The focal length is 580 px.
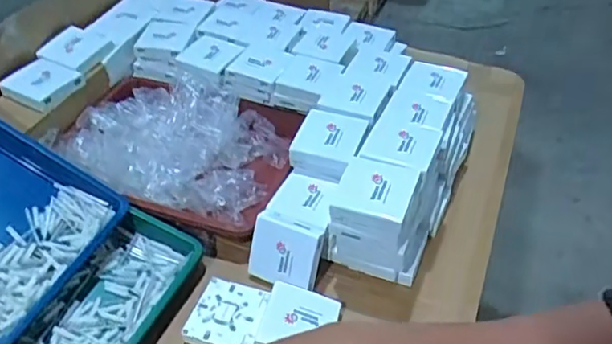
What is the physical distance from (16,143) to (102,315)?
0.263 m

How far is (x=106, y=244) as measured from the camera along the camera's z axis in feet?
2.429

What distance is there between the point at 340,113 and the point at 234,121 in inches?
7.18

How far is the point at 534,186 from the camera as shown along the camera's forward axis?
5.890ft

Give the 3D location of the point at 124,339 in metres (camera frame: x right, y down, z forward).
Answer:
(-0.209, 0.193, 0.667)

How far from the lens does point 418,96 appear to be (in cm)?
82.1

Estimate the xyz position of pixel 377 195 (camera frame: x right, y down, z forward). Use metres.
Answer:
(0.081, 0.027, 0.651)

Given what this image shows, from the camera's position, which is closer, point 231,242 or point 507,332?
point 507,332

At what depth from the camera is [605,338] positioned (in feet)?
1.268

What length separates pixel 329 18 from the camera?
1017mm

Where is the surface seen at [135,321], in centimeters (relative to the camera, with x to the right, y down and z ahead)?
(-20.2, 17.6, 68.7)

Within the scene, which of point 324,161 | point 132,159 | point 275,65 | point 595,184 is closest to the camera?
point 324,161

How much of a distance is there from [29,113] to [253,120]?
32.0cm

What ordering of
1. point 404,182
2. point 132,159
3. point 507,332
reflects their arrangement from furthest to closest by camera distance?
point 132,159 → point 404,182 → point 507,332

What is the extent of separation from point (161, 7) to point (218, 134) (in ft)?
1.041

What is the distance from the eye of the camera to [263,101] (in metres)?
0.905

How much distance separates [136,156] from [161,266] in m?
0.174

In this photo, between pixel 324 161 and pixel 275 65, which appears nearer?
pixel 324 161

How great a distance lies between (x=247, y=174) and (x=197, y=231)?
0.125 m

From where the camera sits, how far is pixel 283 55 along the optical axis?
92.2cm

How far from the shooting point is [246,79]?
891 millimetres

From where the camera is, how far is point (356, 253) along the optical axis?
0.708 m

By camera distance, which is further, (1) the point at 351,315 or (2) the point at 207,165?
(2) the point at 207,165
